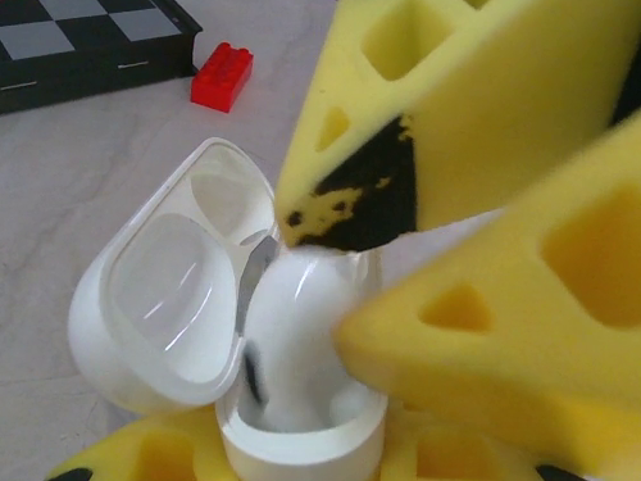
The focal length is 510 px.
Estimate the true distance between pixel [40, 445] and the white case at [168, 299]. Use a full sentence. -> The estimated distance from the white case at [168, 299] to pixel [40, 445] is 205mm.
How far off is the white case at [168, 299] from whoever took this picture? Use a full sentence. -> The distance from the camera to the white case at [168, 299] is 63mm.
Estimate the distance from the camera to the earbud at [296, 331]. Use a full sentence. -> The distance from the camera to the earbud at [296, 331] comes out to 57mm.
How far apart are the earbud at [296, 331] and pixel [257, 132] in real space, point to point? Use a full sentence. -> The direct distance between the earbud at [296, 331] and pixel [257, 132] works out to 347mm.
